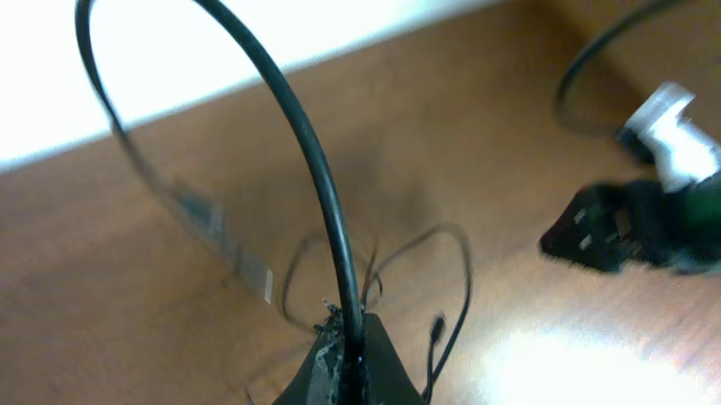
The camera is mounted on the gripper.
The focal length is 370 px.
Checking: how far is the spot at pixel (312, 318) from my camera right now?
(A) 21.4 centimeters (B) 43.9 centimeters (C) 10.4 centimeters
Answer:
B
